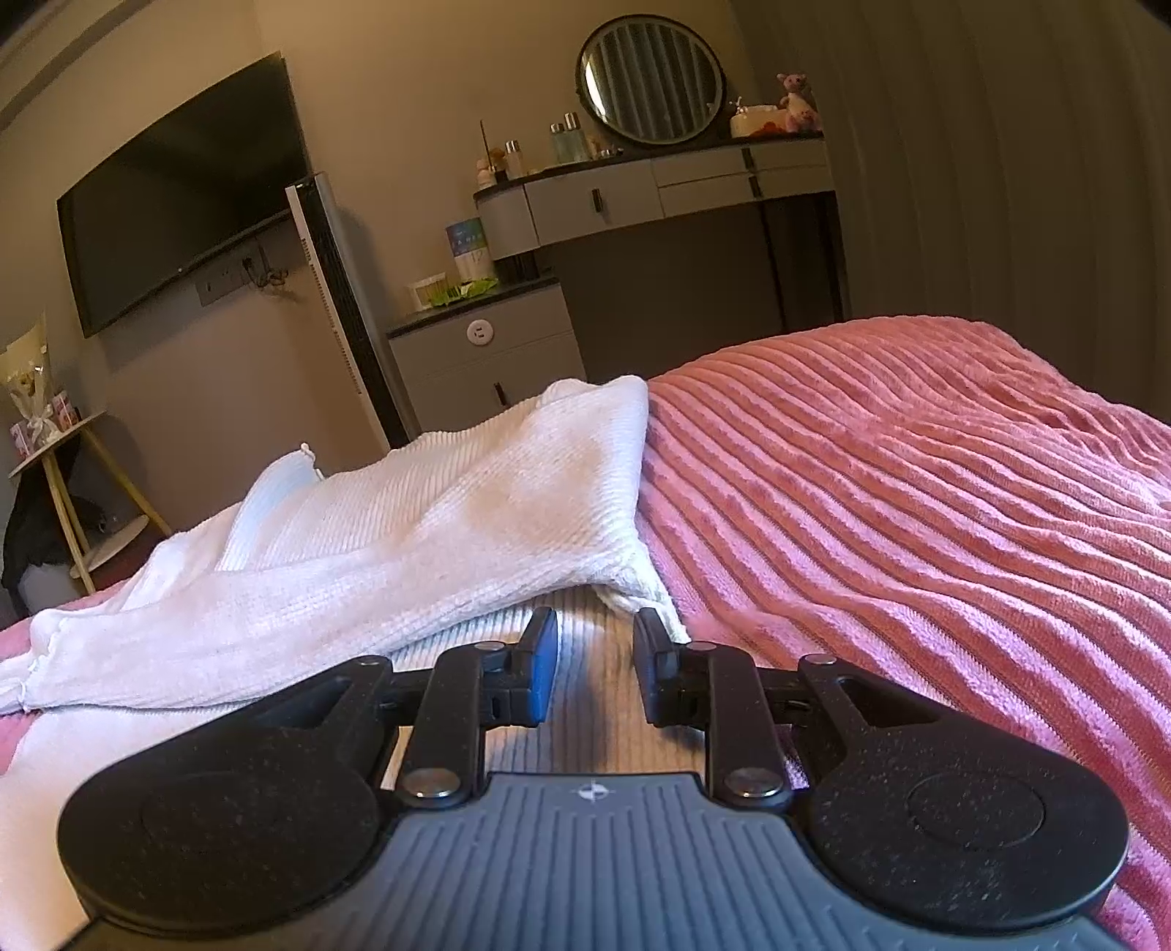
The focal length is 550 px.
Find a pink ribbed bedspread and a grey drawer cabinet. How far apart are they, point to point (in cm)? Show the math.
Pink ribbed bedspread: pixel (915, 513), depth ~ 17.1 cm
Grey drawer cabinet: pixel (491, 359), depth ~ 114.9 cm
Offset across the image ~ 45.6 cm
Depth offset = 114.9 - 17.1 = 97.8 cm
Straight-line distance = sqrt(offset across the image**2 + depth offset**2) = sqrt(45.6**2 + 97.8**2) = 107.9 cm
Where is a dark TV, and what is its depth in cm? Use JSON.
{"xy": [184, 191], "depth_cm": 111.5}
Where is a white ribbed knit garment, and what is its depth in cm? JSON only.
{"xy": [454, 513], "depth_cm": 24.2}
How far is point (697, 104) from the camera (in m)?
1.261
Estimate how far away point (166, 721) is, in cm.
15.8
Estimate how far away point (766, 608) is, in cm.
15.9
